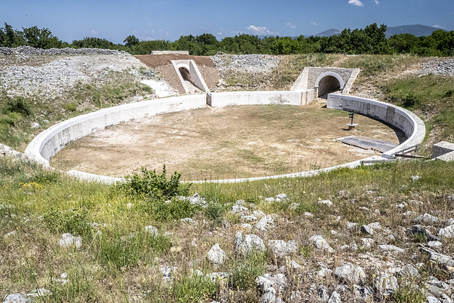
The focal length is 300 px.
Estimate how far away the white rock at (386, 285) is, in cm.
347.5
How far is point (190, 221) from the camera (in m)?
5.555
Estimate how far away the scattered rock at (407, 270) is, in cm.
370.5
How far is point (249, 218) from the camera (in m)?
5.752
